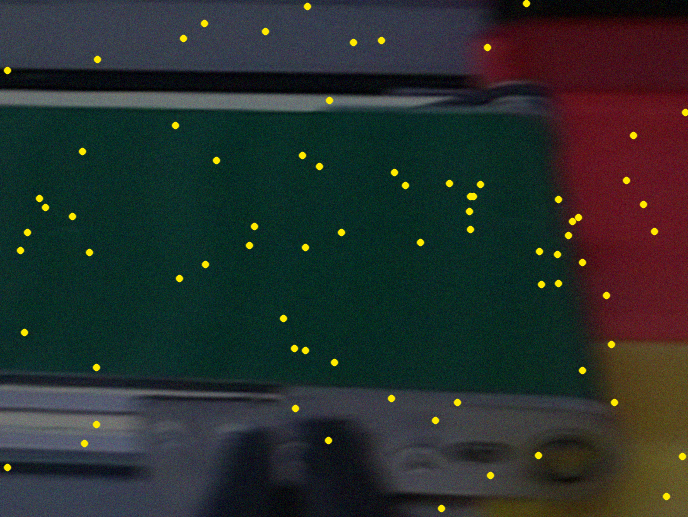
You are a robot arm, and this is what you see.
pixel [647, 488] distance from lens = 36.1cm.
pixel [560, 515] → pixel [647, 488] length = 2.9cm.
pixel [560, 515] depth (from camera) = 35.1cm.
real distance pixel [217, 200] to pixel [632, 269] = 16.9cm.
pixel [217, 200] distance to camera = 36.8cm.
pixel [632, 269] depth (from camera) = 45.5cm.
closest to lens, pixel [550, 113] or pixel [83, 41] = Pixel [550, 113].
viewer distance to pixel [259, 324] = 31.3cm.
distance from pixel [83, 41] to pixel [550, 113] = 27.9cm.
